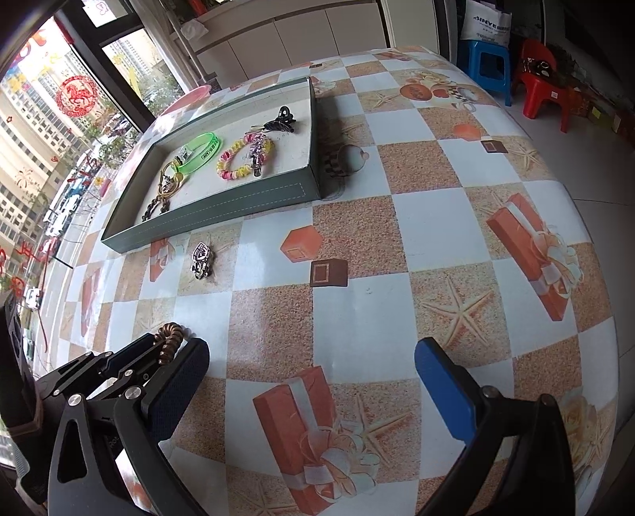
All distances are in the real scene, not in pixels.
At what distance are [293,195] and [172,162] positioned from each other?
208 mm

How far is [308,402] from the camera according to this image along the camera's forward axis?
0.438 feet

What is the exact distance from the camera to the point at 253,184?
17.5cm

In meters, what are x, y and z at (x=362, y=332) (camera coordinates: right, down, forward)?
(0.031, 0.037, 0.143)

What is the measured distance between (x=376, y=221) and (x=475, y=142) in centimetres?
14.4

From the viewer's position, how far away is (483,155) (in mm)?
166

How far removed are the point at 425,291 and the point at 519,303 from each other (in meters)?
0.070

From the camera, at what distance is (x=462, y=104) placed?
199 millimetres

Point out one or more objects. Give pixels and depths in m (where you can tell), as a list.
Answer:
- counter [432,222]: 0.159 m
- bead bracelet [243,156]
- spiral hair tie [168,341]
- green bangle [201,152]
- pendant charm [202,260]: 0.199 m
- cord [162,195]

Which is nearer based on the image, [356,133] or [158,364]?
[158,364]

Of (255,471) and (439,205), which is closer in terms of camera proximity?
(255,471)

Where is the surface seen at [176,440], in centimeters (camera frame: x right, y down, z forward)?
(-11.0, 13.8, 14.0)

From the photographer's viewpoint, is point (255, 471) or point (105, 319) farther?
point (105, 319)

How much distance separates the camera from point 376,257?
0.527 ft

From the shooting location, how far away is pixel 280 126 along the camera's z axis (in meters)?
0.244

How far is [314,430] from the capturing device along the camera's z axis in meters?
0.125

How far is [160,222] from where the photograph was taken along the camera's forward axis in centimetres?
20.9

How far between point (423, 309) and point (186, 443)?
0.200 metres
